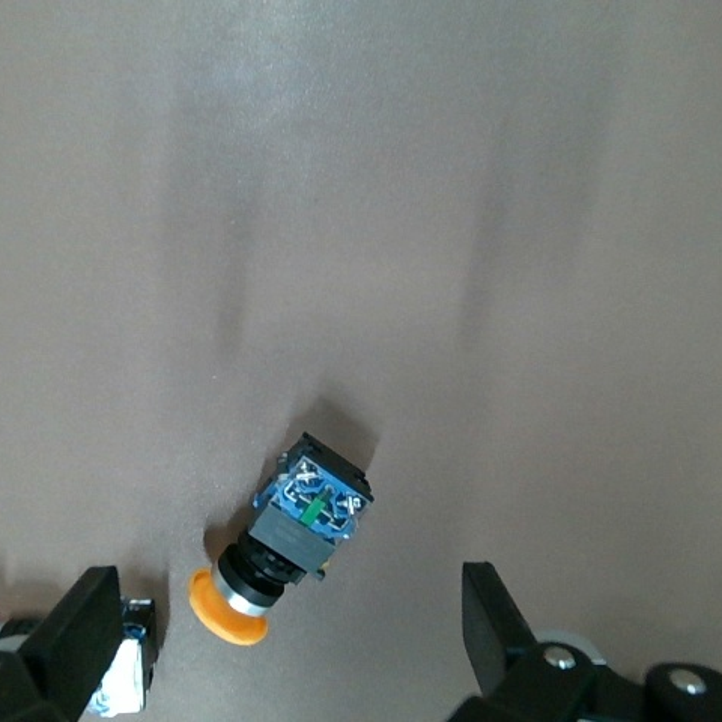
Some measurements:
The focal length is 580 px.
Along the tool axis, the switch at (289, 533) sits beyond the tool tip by 5.6 centimeters.
